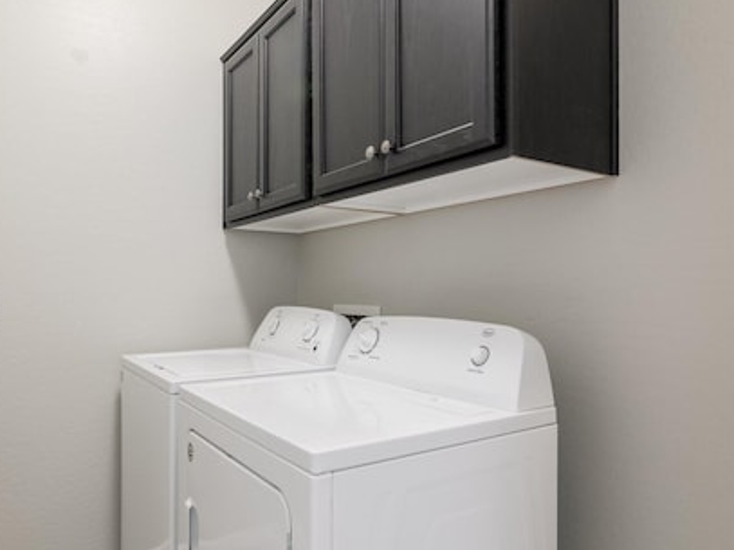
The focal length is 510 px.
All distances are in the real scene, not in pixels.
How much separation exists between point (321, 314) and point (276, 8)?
1127 millimetres

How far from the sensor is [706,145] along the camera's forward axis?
1.09m

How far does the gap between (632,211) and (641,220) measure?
0.10 ft

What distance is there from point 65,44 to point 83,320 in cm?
110

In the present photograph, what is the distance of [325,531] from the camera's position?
2.67 feet

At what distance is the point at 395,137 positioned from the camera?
130 cm

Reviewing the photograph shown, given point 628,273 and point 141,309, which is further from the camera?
point 141,309

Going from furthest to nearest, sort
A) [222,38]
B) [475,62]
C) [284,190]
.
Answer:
[222,38]
[284,190]
[475,62]

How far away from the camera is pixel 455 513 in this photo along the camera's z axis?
0.98 metres

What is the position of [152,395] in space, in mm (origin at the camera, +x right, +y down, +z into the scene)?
(-685, 385, 1559)

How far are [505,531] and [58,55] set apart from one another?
224 cm

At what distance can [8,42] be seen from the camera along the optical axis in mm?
1850

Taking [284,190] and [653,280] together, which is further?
[284,190]

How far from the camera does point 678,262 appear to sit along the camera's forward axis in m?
1.13

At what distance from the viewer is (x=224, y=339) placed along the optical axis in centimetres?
234

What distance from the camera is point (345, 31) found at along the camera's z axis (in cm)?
149

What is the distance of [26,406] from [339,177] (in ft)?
4.98

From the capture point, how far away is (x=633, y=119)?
4.00 ft

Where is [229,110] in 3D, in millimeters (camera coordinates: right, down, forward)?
(-620, -734, 2254)

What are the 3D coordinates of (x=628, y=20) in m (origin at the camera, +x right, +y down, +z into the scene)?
(0.60, -0.59, 1.24)

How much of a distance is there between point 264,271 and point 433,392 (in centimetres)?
139

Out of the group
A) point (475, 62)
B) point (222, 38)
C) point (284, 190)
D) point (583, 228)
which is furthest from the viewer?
point (222, 38)
